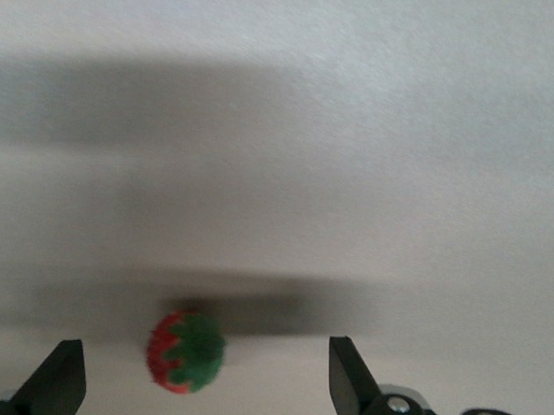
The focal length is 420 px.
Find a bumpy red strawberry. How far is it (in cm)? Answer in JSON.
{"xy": [185, 344], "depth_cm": 16.0}
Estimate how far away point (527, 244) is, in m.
0.168
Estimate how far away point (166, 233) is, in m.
0.169
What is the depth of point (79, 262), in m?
0.172
